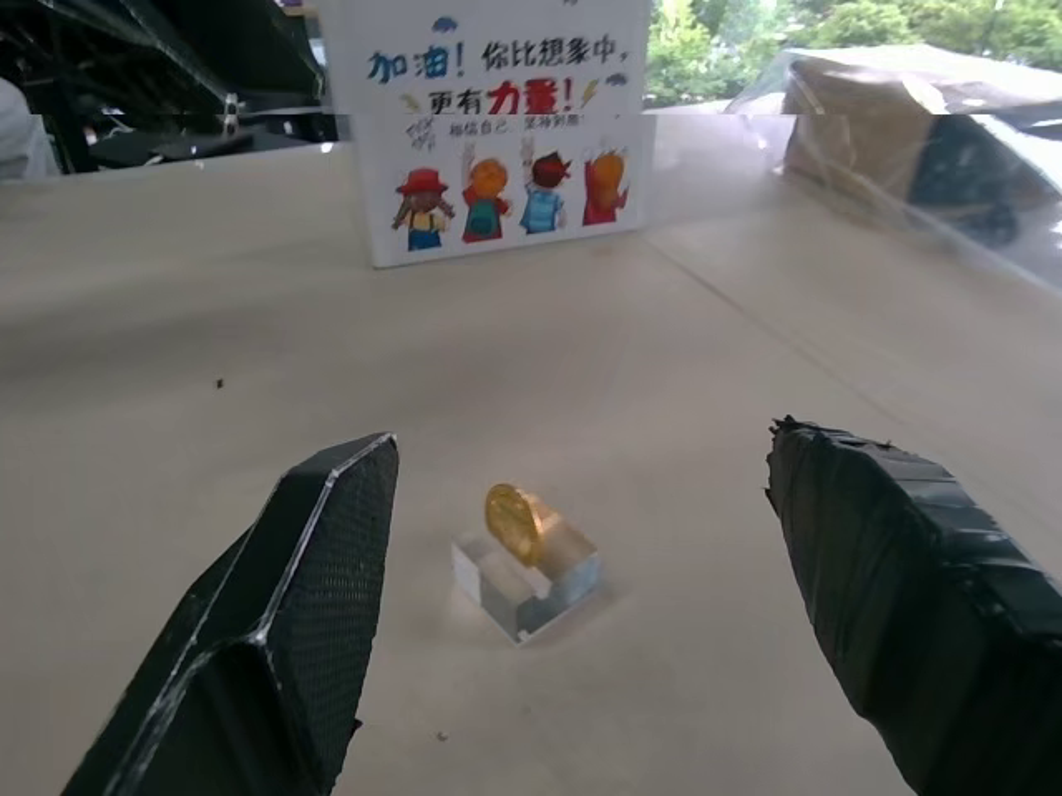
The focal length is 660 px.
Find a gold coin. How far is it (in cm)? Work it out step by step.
Position in the image: (515, 523)
Opposite edges: (513, 486), (513, 554)
Span in pixels = 554 − 486 = 68 px
Actual span ≈ 1.7 cm
Distance from the camera = focal length × actual span / span in pixels = 660 × 1.7 / 68 = 16.5 cm
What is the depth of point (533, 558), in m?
0.17
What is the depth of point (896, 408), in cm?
24.2
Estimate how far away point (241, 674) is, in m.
0.06
